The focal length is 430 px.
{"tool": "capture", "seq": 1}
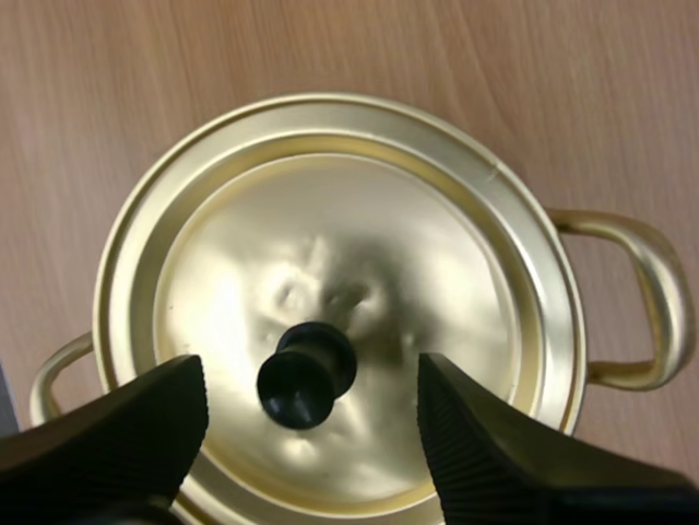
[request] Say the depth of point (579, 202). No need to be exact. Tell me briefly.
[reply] Close to 195 millimetres.
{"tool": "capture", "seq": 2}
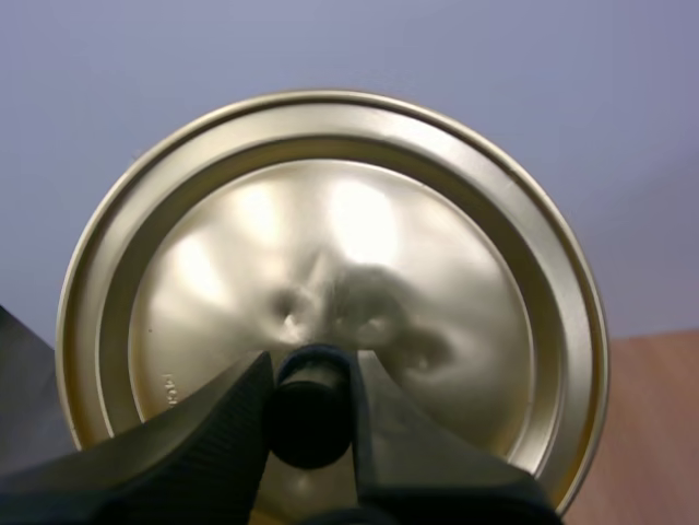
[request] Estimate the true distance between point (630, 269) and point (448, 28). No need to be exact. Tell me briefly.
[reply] The distance is about 325 millimetres.
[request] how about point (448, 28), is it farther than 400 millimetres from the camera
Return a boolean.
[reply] false
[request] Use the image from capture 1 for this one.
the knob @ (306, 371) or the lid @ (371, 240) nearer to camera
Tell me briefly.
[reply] That's the knob.
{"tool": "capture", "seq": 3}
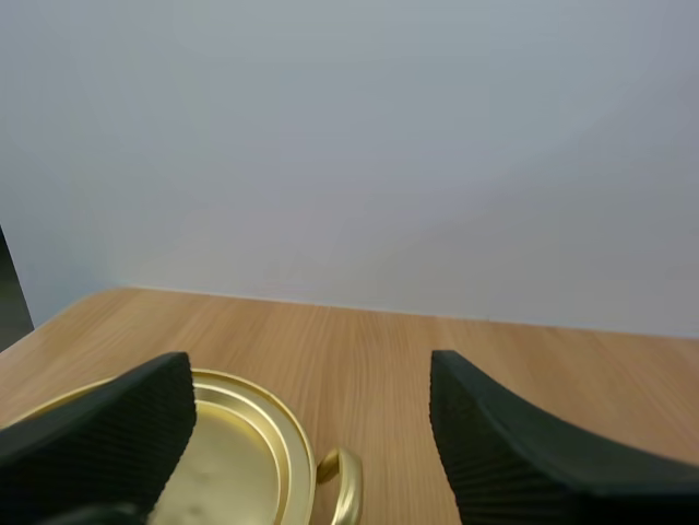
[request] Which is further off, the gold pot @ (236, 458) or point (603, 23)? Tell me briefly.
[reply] My answer is point (603, 23).
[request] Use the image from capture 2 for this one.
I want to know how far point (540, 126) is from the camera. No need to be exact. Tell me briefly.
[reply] Depth: 341 millimetres.
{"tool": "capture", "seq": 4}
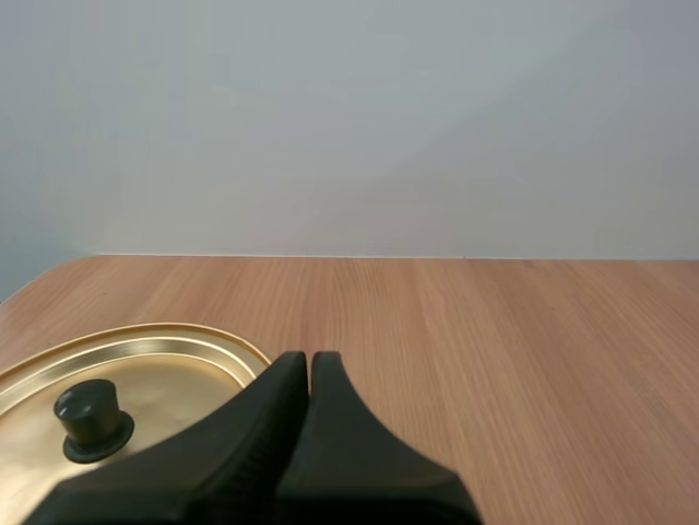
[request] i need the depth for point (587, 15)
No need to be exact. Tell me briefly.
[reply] Somewhere near 389 millimetres.
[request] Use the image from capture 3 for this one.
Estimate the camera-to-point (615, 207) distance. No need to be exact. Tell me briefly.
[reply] The camera is 443 millimetres from point (615, 207).
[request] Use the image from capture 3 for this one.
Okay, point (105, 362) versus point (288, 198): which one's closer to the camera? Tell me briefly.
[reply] The nearer one is point (105, 362).
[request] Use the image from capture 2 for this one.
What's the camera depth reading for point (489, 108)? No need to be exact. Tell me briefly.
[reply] 331 millimetres.
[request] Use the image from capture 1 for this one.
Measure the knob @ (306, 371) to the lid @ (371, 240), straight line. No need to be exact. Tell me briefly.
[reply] 52 millimetres
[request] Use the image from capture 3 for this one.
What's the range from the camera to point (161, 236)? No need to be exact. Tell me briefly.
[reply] Point (161, 236) sits about 493 millimetres away.
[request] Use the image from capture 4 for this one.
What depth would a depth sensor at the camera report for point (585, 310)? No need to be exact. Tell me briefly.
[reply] Maybe 415 millimetres.
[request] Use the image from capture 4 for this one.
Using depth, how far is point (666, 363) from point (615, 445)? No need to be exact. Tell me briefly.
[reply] It's about 118 millimetres.
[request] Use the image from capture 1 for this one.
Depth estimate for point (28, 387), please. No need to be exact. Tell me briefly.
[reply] About 271 millimetres from the camera.
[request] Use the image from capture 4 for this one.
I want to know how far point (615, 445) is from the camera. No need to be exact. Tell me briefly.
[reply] About 273 millimetres.
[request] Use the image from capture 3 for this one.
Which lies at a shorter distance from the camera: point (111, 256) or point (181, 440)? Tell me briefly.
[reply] It looks like point (181, 440) is nearer.
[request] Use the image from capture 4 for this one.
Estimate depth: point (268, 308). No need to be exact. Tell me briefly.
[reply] The camera is 410 millimetres from point (268, 308).
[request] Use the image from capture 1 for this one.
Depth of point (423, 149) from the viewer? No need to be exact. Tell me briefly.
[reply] Looks like 136 millimetres.
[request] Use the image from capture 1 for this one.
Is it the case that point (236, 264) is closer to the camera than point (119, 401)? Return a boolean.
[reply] false
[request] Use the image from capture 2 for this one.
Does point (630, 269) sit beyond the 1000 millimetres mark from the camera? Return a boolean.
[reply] false
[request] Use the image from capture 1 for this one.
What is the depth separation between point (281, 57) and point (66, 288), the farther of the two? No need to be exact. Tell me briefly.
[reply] Roughly 42 millimetres farther from the camera.
